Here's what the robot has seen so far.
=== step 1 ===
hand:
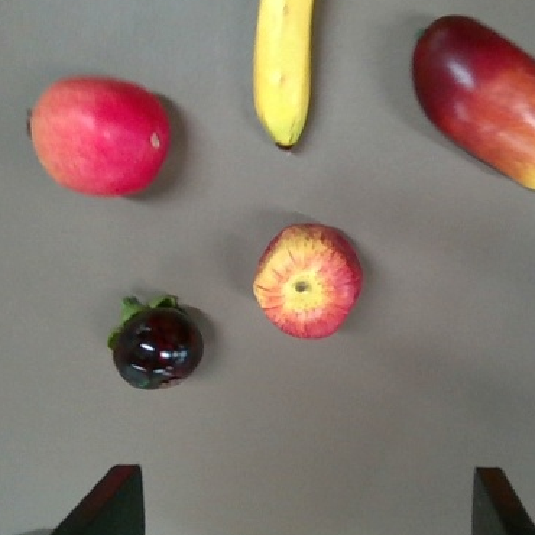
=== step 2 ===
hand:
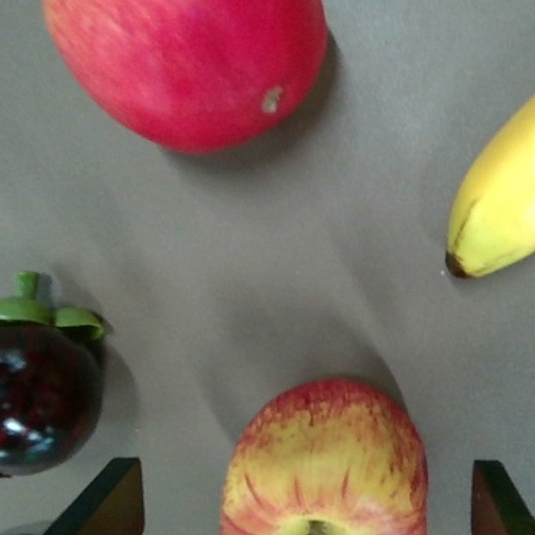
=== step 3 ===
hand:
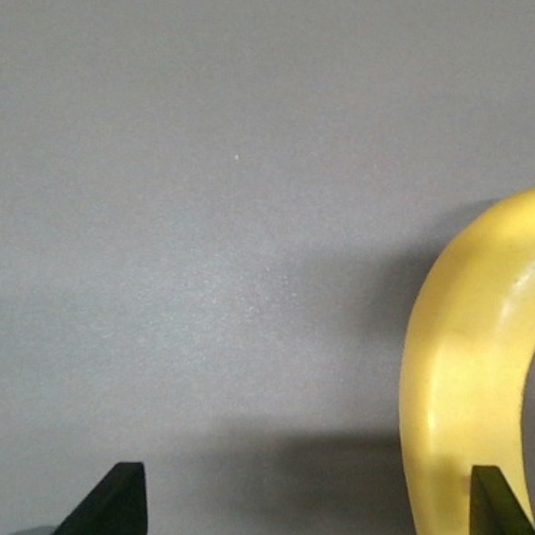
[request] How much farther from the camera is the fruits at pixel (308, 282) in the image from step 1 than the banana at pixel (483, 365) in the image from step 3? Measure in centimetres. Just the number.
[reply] 18.3
